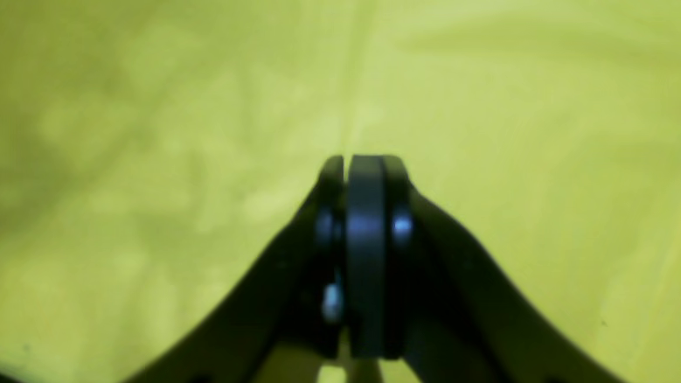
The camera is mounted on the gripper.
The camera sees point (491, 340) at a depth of 6.4cm.
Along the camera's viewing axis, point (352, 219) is 9.1cm out.
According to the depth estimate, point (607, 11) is 23.5cm from the camera.
